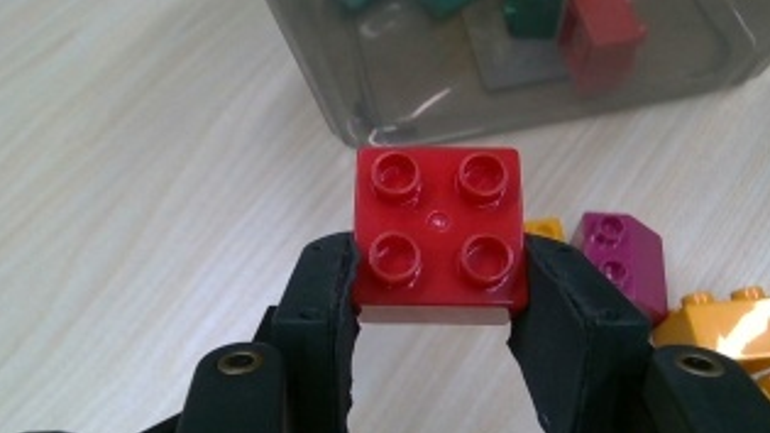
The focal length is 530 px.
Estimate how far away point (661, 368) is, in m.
0.069
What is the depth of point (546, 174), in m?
0.227
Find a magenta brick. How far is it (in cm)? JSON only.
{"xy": [619, 245], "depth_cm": 18.0}
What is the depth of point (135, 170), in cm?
25.3
